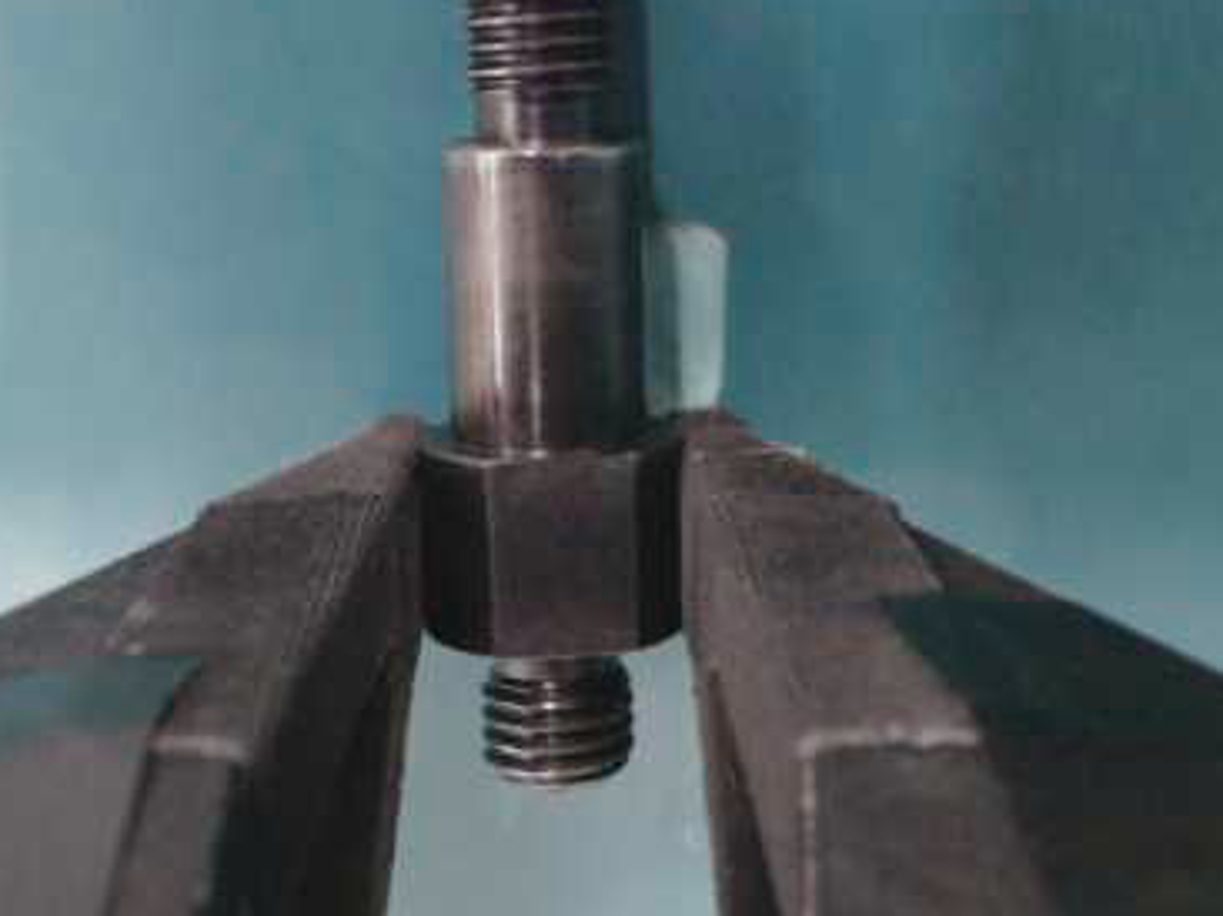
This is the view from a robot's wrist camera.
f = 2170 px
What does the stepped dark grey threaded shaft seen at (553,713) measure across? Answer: 11 millimeters.
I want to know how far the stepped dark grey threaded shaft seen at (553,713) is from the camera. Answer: 160 millimeters.
